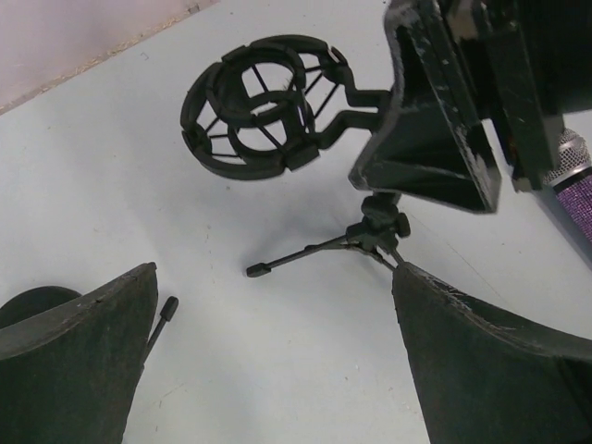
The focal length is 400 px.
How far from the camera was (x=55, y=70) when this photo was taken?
49.2 centimetres

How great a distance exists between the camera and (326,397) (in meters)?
0.339

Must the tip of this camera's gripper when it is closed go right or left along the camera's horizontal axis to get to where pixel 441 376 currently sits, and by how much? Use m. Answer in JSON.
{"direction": "right", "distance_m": 0.047}

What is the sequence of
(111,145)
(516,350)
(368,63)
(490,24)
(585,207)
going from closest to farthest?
(516,350), (490,24), (585,207), (111,145), (368,63)

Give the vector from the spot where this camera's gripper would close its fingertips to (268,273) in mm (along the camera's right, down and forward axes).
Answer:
(-19, 30, 232)

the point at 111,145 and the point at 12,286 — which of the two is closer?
the point at 12,286

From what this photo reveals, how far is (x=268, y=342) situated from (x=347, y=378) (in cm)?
7.5

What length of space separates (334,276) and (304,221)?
62 mm

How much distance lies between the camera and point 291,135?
0.661 ft

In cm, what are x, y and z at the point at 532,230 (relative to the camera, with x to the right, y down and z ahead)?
(22.6, 0.8, 38.9)

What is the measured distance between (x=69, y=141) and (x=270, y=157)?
0.357m

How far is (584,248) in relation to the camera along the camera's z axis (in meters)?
0.380

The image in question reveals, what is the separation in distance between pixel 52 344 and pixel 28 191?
1.412ft

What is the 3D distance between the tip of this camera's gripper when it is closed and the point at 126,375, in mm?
60

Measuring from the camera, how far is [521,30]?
0.114m

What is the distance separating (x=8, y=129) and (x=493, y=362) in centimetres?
55.5

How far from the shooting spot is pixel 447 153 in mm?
176

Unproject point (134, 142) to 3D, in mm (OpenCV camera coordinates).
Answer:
(-184, -90, 443)

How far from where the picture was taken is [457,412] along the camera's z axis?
0.321ft

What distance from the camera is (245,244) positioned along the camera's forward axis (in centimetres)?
39.3

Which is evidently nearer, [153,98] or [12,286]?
[12,286]

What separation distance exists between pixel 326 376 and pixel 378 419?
0.053 meters

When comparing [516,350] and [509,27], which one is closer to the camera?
[516,350]

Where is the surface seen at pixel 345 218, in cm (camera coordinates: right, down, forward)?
(4.9, -0.3, 40.0)

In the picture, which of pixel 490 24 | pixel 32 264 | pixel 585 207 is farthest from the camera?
pixel 32 264

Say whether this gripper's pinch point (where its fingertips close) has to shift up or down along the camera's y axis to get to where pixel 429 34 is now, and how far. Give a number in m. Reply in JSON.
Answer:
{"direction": "up", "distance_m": 0.075}

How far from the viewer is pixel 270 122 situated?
0.196 meters
